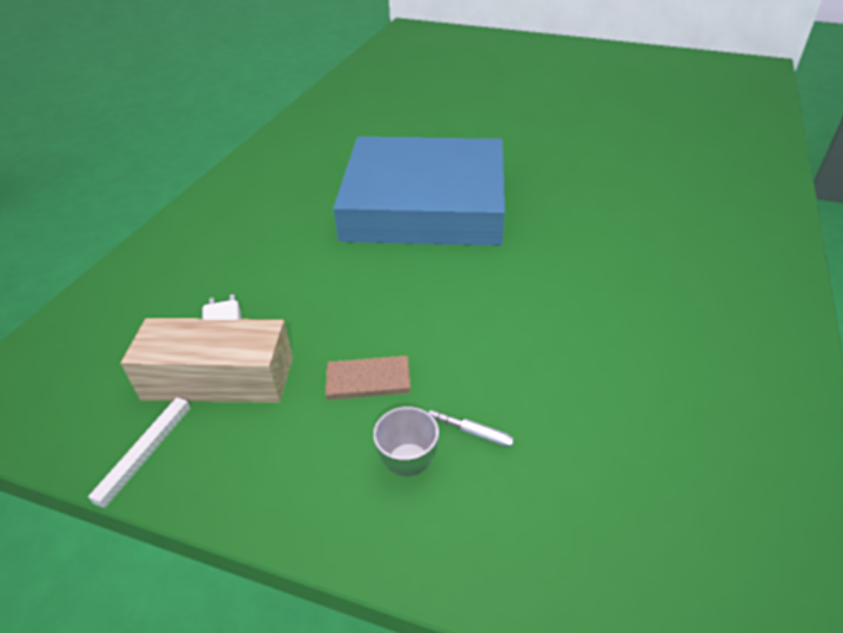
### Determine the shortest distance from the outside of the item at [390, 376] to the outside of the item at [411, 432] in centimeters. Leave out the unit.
5

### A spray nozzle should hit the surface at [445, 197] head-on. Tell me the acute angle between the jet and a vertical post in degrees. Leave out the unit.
0

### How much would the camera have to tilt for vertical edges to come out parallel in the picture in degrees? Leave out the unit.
42

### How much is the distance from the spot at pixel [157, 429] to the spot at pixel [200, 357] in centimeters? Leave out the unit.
7

